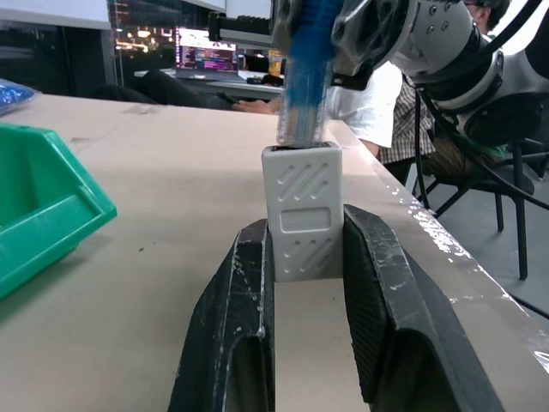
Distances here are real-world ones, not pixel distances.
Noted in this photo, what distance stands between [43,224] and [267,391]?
0.565ft

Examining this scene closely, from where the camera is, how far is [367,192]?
369mm

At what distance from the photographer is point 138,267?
0.687 ft

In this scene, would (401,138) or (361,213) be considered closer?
(361,213)

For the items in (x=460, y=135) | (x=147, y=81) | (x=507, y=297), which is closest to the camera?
(x=507, y=297)

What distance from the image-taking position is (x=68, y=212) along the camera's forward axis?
19.5 cm

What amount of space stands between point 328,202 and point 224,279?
0.113 ft

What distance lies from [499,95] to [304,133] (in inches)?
9.92

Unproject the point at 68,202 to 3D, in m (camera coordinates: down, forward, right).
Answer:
(-0.003, 0.198, -0.121)

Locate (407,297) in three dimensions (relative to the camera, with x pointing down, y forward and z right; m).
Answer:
(0.016, 0.060, 0.024)

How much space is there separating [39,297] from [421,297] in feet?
0.641

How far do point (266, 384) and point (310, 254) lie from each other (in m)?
0.037

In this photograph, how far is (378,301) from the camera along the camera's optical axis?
0.061 m

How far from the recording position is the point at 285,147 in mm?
85

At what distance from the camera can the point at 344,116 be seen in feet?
2.928

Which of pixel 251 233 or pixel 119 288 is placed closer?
pixel 251 233

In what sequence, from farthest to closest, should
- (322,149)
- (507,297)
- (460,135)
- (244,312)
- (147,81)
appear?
(147,81) > (460,135) > (507,297) > (322,149) > (244,312)

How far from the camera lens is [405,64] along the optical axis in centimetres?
24.9

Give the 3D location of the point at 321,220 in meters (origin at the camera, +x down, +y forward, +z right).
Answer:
(0.004, 0.089, 0.012)

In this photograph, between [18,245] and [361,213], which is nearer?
[361,213]

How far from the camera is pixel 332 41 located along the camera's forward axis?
2.98 inches

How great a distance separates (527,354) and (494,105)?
0.185 meters

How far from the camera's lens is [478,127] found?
0.278m
